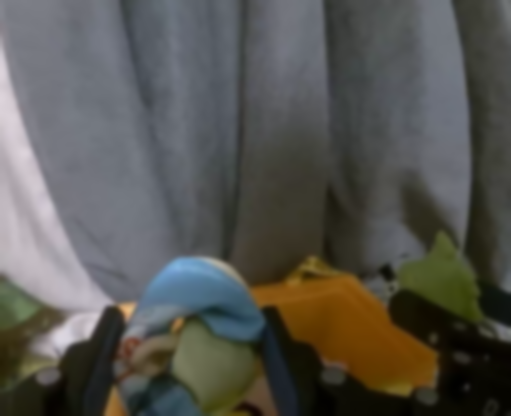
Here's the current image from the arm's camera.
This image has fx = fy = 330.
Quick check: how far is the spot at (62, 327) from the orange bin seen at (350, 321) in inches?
15.2 inches.
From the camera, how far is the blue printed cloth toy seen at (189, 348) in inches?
3.7 inches.
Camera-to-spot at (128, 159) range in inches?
11.2 inches.
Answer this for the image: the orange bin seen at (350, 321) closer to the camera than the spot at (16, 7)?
No.
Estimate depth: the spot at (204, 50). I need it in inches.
11.6 inches.
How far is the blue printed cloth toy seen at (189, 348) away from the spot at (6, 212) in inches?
13.0 inches.
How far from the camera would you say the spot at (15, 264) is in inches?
12.0 inches.
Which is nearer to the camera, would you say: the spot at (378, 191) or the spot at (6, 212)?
The spot at (6, 212).
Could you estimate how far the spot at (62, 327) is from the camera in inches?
15.1 inches.
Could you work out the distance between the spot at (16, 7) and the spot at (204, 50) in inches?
7.9 inches.
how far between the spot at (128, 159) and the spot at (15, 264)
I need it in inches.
7.6 inches.
